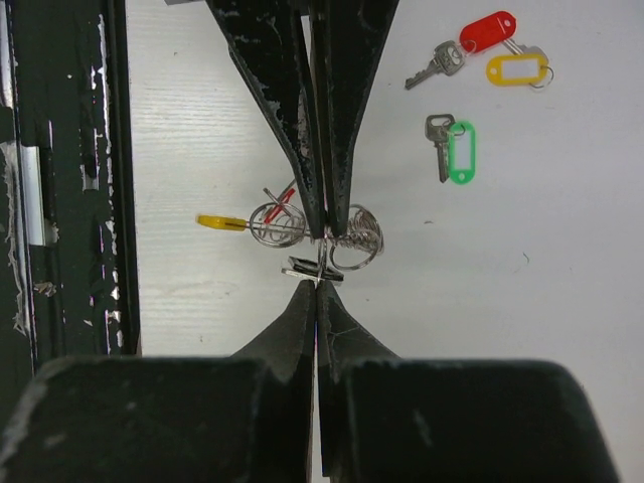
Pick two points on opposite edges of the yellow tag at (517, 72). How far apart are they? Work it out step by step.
Real size ≈ 2.2 cm
Edges: (516, 55), (518, 84)
Apparent size = √((518 - 516)² + (84 - 55)²) = 29 px
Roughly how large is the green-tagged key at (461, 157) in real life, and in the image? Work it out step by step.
Real size ≈ 4.9 cm
Edges: (461, 121), (461, 184)
Apparent size = 184 - 121 = 63 px
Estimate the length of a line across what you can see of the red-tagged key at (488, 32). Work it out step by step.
Real size ≈ 2.2 cm
Edges: (482, 18), (494, 45)
Apparent size = √((494 - 482)² + (45 - 18)²) = 30 px
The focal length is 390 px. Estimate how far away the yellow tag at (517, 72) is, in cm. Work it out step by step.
Distance from the camera = focal length × real size / apparent size = 390 × 2.2 / 29 = 29.6 cm
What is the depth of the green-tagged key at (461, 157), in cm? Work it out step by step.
Distance from the camera = focal length × real size / apparent size = 390 × 4.9 / 63 = 30.3 cm
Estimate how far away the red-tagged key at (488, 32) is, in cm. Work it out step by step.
Distance from the camera = focal length × real size / apparent size = 390 × 2.2 / 30 = 28.6 cm
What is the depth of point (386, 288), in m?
0.308
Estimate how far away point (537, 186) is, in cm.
31.6
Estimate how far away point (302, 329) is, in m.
0.095
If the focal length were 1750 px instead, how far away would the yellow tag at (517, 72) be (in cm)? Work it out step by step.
Distance from the camera = focal length × real size / apparent size = 1750 × 2.2 / 29 = 132.8 cm
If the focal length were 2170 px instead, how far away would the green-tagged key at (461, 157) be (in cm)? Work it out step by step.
Distance from the camera = focal length × real size / apparent size = 2170 × 4.9 / 63 = 168.8 cm
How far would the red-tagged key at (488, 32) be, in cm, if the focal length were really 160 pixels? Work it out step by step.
Distance from the camera = focal length × real size / apparent size = 160 × 2.2 / 30 = 11.7 cm
